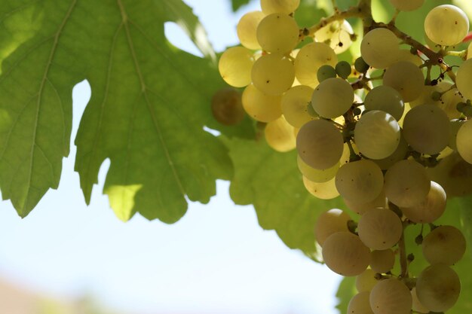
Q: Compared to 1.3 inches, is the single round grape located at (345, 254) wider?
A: No
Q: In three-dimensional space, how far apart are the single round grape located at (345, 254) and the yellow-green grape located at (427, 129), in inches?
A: 1.7
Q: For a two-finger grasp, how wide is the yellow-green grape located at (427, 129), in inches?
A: 0.6
